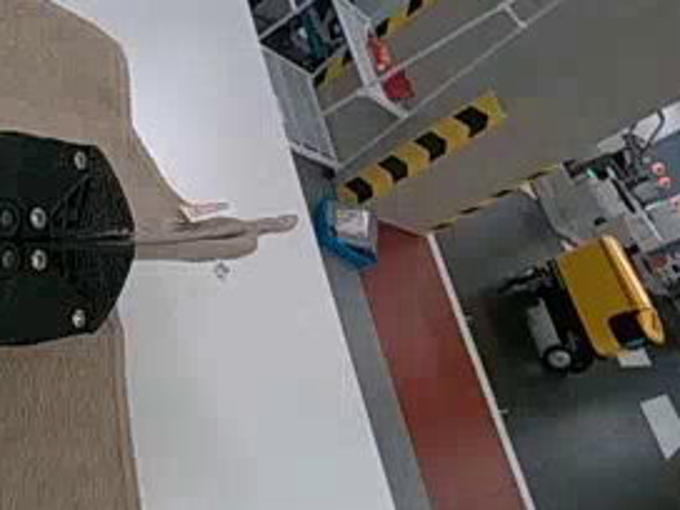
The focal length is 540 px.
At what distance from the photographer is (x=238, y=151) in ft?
1.887

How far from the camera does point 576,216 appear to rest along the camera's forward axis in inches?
251.86

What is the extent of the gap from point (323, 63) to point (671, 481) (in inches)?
206.61

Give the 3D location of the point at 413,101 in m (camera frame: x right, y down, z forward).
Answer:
(0.302, -0.636, 2.233)

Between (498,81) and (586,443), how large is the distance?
291.0 centimetres

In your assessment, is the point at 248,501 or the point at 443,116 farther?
the point at 443,116

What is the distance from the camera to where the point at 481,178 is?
8.466 feet

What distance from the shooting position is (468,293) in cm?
341.4

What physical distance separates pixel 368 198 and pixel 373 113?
374 mm

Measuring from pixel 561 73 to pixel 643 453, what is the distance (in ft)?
14.117

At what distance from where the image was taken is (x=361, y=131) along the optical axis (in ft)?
7.827

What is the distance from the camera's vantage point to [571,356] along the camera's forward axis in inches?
148.28

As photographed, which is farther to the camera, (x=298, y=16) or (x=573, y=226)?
(x=573, y=226)

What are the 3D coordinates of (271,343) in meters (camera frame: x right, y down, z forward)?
(-0.062, 0.079, 0.484)

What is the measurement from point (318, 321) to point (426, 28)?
2072 mm

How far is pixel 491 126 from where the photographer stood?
213.3 centimetres

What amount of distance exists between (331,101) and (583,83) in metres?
1.093

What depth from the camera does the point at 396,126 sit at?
2257 millimetres

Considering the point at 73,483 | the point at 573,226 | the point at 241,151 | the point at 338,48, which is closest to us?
the point at 73,483

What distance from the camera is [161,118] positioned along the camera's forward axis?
1.634ft

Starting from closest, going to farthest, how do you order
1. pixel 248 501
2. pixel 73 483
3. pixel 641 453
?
pixel 73 483
pixel 248 501
pixel 641 453

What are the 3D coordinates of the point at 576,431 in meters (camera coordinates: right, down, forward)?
(1.618, 1.209, 3.834)

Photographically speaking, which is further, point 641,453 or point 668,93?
point 641,453
